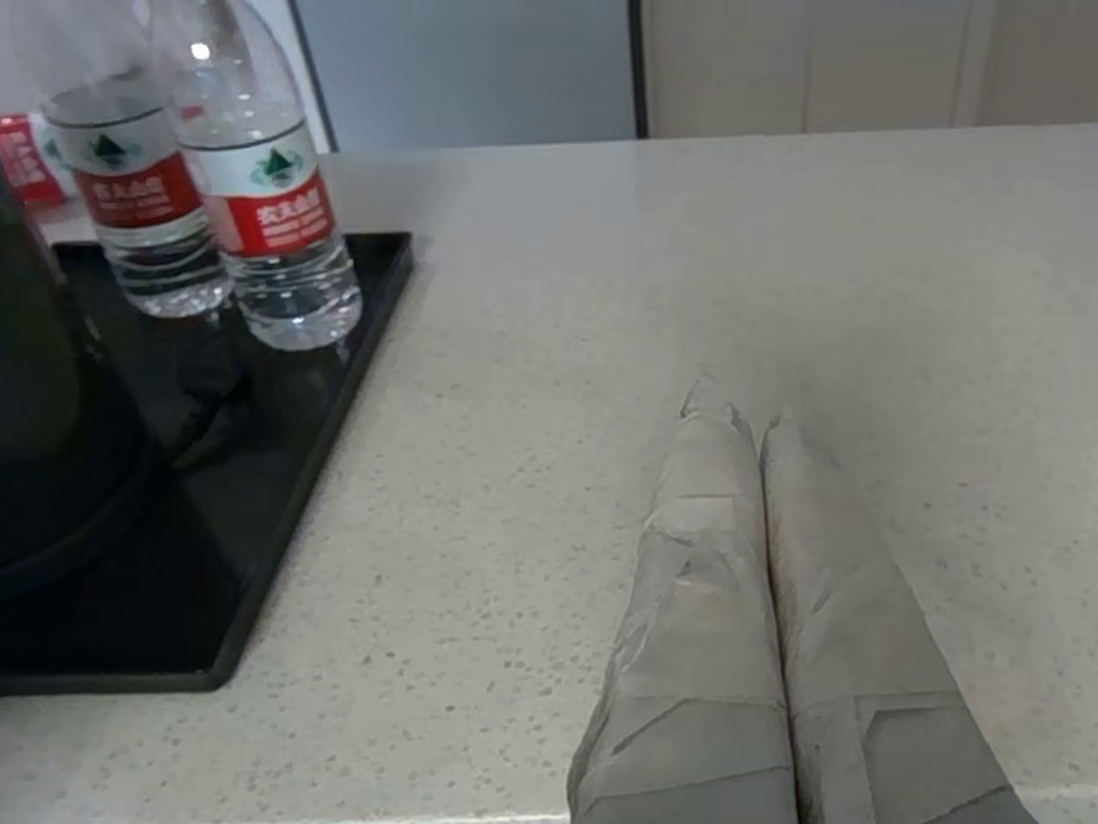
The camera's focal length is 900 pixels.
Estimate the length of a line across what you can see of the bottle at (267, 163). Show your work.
True size ≈ 6.0 cm
Endpoints: (200, 185), (313, 149)
Size in the image = √((313 − 200)² + (185 − 149)²) = 119 px
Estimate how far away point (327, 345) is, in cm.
49.7
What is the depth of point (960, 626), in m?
0.335
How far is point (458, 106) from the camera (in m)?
1.616
